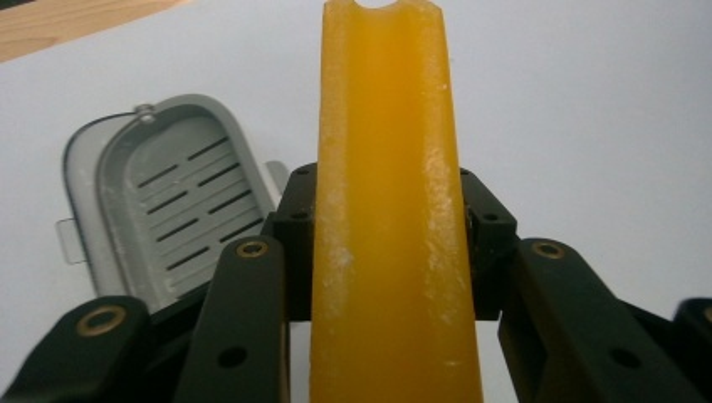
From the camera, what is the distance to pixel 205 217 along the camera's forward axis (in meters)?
0.189

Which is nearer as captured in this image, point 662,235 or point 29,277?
point 29,277

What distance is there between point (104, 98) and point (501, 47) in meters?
0.290

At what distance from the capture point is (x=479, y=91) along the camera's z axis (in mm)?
274

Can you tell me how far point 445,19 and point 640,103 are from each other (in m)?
0.169

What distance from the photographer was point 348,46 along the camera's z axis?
9.1 cm

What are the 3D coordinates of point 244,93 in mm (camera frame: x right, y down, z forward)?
(-77, -75, 250)

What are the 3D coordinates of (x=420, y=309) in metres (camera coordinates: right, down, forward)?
(0.013, 0.021, 0.071)

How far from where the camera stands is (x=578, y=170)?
0.265m

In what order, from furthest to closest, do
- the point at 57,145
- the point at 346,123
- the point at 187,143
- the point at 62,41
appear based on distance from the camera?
the point at 62,41, the point at 57,145, the point at 187,143, the point at 346,123

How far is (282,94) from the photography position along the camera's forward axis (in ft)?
0.831

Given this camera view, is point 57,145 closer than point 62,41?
Yes

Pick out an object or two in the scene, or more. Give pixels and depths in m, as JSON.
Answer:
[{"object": "grey slotted tray", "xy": [160, 210], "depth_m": 0.192}]

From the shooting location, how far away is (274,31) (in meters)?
0.266

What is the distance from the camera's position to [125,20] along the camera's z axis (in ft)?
0.837

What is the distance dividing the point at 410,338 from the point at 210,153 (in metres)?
0.161

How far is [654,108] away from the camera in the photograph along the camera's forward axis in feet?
0.947
